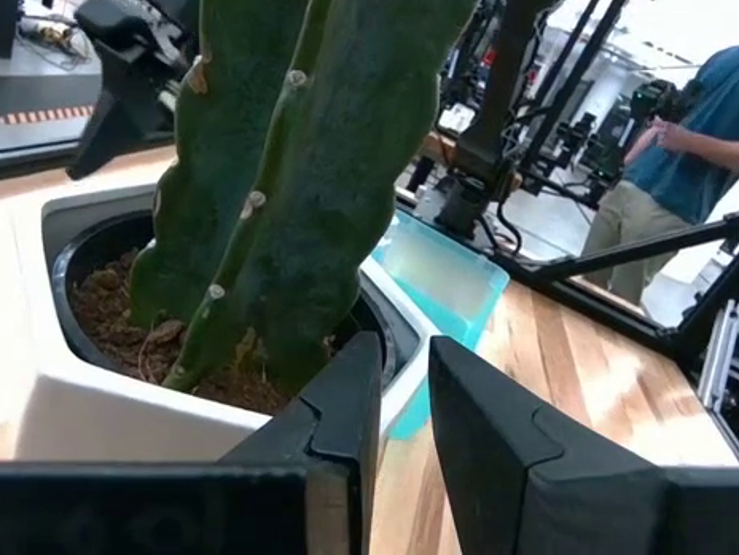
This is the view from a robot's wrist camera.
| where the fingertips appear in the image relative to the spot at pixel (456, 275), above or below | below |
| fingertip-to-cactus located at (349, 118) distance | 2.6 inches |
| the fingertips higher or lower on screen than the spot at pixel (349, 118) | lower |
